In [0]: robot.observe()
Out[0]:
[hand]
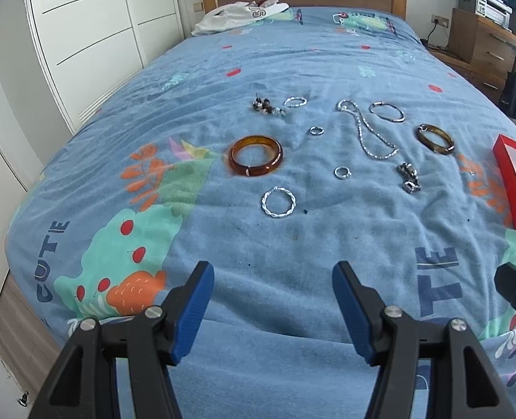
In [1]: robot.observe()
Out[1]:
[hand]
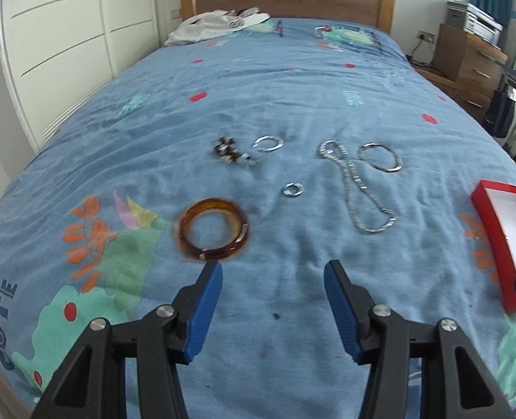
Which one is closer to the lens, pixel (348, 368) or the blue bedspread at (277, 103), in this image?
Pixel (348, 368).

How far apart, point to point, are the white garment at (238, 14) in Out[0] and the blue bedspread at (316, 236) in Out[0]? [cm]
About 150.8 centimetres.

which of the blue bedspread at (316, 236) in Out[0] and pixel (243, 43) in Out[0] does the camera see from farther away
Pixel (243, 43) in Out[0].

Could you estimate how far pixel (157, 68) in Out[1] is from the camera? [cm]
About 72.1 centimetres.

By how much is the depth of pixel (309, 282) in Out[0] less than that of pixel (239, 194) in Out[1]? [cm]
7.4 centimetres.

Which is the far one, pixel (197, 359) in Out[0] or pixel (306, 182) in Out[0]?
Pixel (306, 182) in Out[0].

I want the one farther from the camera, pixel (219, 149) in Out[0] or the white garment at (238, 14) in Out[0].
The white garment at (238, 14) in Out[0].

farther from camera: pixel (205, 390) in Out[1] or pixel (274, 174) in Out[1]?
Pixel (274, 174) in Out[1].

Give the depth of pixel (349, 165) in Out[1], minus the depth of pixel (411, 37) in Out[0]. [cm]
-60.5 centimetres.

